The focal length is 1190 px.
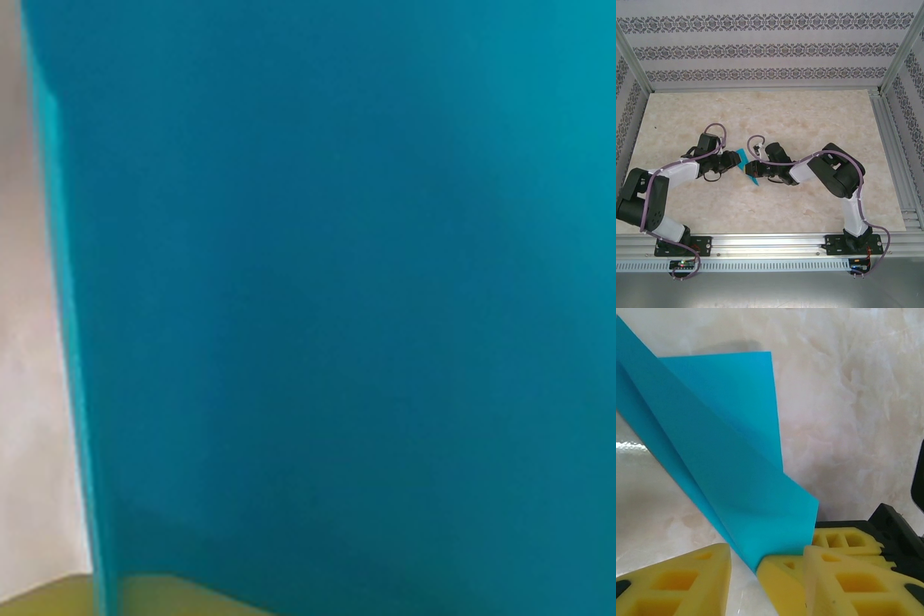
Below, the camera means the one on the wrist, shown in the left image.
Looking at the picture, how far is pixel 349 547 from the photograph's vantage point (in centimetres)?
10.0

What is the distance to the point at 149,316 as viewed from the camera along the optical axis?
118mm

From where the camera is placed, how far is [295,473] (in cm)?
10.5

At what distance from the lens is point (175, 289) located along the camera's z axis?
0.381 feet

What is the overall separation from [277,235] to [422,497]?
0.089 feet

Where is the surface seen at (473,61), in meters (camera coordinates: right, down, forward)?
(0.013, -0.020, 0.097)

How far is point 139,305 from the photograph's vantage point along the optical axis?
0.12m

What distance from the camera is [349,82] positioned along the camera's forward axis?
4.12 inches

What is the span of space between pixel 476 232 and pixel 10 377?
0.206 ft

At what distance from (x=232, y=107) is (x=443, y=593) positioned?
0.158ft

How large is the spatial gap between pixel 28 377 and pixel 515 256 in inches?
2.44

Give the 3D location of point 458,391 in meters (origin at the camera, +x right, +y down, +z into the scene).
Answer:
(0.011, 0.006, 0.095)

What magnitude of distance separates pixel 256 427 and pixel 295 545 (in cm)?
1.1

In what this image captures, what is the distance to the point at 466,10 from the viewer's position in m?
0.10

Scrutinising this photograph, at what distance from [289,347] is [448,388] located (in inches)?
0.66

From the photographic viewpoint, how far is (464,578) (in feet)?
0.31

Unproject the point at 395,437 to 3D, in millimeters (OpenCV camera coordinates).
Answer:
(7, 10, 99)

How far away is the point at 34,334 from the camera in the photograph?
0.13m
